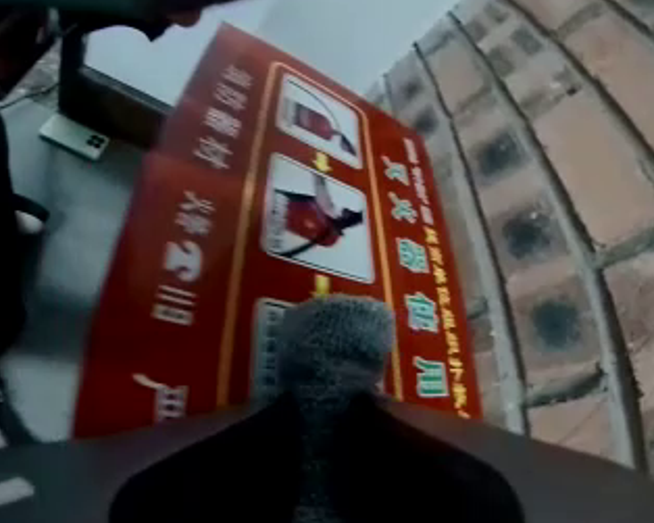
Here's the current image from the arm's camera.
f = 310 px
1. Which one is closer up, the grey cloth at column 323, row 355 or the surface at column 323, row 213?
The grey cloth at column 323, row 355
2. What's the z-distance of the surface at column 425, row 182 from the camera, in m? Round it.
Approx. 0.23 m
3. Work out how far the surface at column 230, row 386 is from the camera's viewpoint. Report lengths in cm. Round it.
Approx. 10 cm
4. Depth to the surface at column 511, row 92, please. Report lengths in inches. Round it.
Approx. 9 in
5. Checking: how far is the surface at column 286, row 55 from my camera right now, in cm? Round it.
Approx. 20 cm
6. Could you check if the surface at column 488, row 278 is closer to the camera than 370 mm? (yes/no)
Yes
